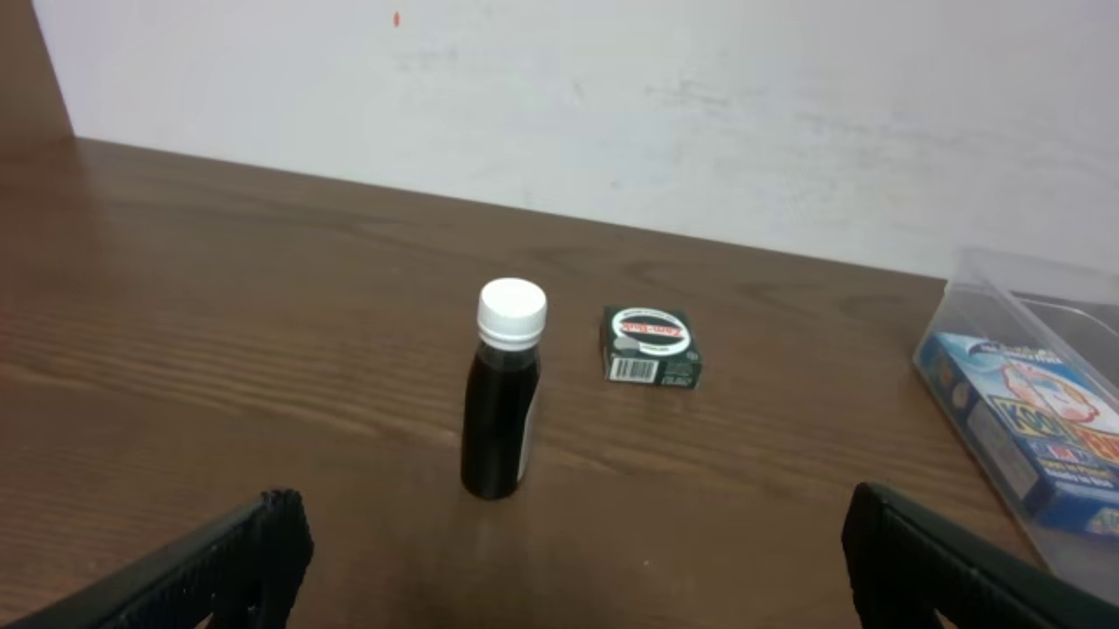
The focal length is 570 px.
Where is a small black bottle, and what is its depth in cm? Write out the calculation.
Location: (504, 411)
Endpoints: (468, 384), (535, 393)
Size in the image = sqrt((535 - 468)^2 + (393 - 384)^2) = 68 px
Actual size ≈ 3.2 cm
Depth = focal length * actual size / size in the image = 570 * 3.2 / 68 = 26.8 cm
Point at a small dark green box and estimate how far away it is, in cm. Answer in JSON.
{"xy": [651, 343], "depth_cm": 38.6}
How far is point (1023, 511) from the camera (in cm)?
32.9
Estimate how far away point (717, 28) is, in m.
0.504
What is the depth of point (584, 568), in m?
0.268
